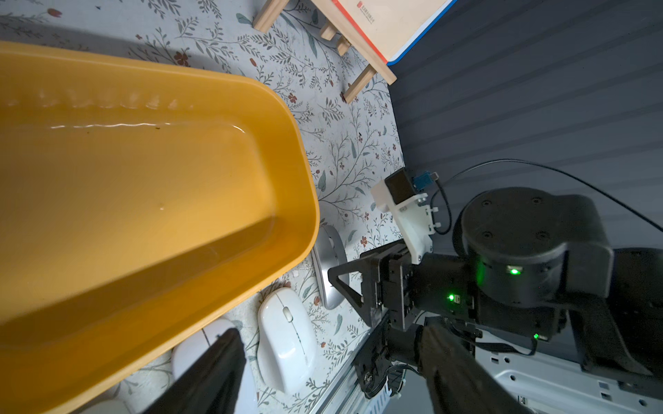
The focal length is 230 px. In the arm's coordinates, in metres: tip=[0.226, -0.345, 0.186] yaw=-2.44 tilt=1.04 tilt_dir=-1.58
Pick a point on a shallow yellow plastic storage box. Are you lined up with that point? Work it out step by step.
Shallow yellow plastic storage box: at (160, 212)
Spot straight below the gripper: (221, 310)
Gap right in the image ≈ -0.033 m
Gap up in the image ≈ 0.070 m
Image right, in the arm's axes = (cos(yaw), sin(yaw)) = (cos(-2.44), sin(-2.44)) = (-0.764, -0.645)
Image up, in the arm's axes = (-sin(yaw), cos(yaw)) = (0.645, -0.764)
Move = gap right · image right + gap up · image up = -0.033 · (-0.764, -0.645) + 0.070 · (0.645, -0.764) = (0.070, -0.032) m
Target = tip + move = (0.226, -0.345) + (0.070, -0.032) = (0.296, -0.377) m
Length of the move = √(0.070² + (-0.032)²) = 0.077 m
Lined up (within 0.02 m)? 0.077 ≥ 0.02, so no
